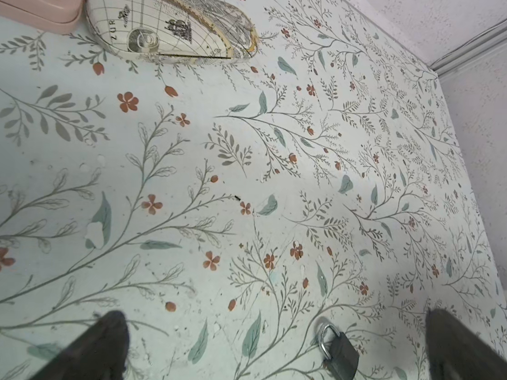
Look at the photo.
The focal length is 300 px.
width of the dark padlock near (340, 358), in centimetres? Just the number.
3.2

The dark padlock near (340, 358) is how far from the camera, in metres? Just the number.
0.278

